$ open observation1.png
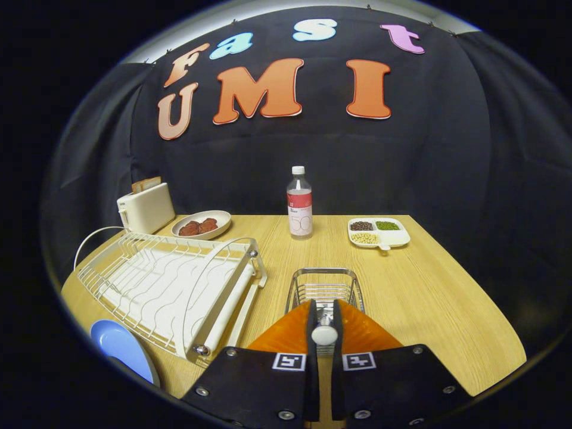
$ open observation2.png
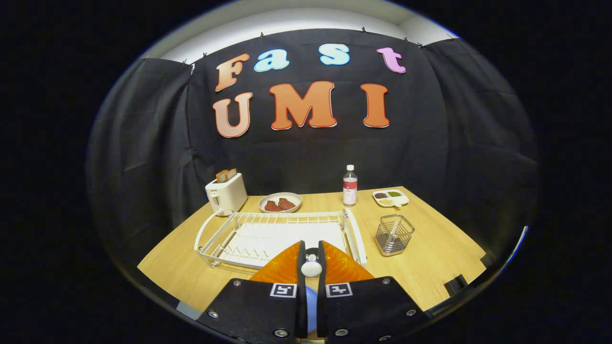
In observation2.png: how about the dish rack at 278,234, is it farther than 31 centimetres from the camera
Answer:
Yep.
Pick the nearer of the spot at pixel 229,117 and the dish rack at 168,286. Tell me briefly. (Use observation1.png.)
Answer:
Pretty sure it's the dish rack at 168,286.
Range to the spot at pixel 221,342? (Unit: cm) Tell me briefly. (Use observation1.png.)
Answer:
I'd say 19.4 centimetres.
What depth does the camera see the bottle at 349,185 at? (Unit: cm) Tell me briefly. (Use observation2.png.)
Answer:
61.5 centimetres, roughly.
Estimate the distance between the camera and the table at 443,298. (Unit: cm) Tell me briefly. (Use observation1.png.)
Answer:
Estimated at 20.2 centimetres.
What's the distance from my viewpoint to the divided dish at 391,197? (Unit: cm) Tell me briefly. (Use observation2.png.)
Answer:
The divided dish at 391,197 sits about 64.9 centimetres away.
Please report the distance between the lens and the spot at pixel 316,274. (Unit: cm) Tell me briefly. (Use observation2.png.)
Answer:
I'd estimate 8.7 centimetres.
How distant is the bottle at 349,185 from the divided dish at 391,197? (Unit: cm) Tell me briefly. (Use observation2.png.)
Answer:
Straight line: 22.6 centimetres.
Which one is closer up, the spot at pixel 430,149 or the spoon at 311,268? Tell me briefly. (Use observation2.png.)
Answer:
The spoon at 311,268 is closest.
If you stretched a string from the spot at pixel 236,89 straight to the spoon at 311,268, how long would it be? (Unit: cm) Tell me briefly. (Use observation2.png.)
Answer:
Around 99.5 centimetres.
